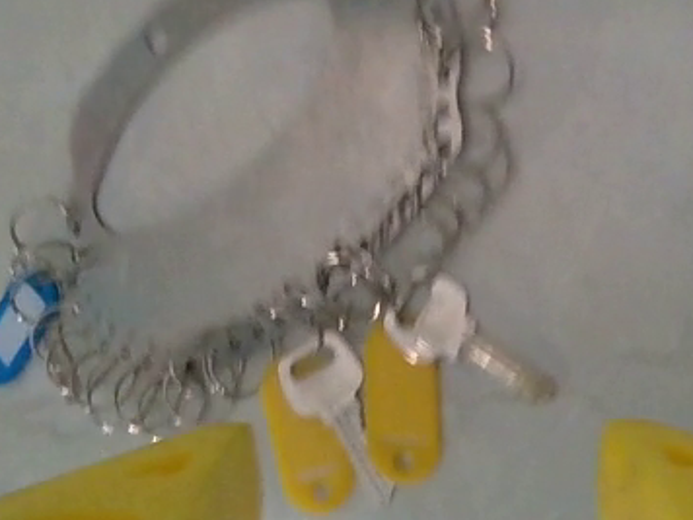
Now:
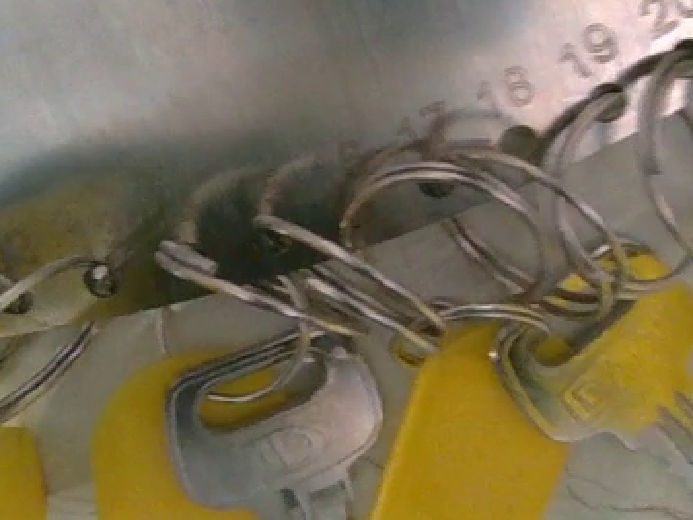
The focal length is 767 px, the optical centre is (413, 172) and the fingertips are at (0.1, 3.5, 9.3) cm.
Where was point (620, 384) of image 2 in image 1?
[440, 330]
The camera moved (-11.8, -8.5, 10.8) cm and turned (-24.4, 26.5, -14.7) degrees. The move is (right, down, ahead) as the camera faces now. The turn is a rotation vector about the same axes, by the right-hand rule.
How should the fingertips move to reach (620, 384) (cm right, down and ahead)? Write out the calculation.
Same point in image 1: (440, 330)
Lens distortion: small
With the camera's turn undone = (440, 330) rotated by (24.4, -26.5, 14.7) degrees = (59, -54)
Parallax in x = 59 - 620 = -561 px
Pixels from centre = 59 - 413 = -354 px
Depth = (focal length * move right - pixels from centre * move ahead) / parallax = (767 * (-11.8) - (-354) * 10.8) / (-561) = (-9050.6 - (-3823.2)) / (-561) = -5227.4 / (-561) = 9.3 cm
Right of the camera = (x - centre x) * depth / focal length = (620 - 413) * 9.3 / 767 = 2.5 cm
Down from the camera = (y - centre y) * depth / focal length = (384 - 172) * 9.3 / 767 = 2.6 cm
From the fingertips = (right, down, depth) - fingertips = (2.5, 2.6, 9.3) - (0.1, 3.5, 9.3) = (2.4, -0.9, 0.0) cm
Is that point where the fingertips would close? maybe
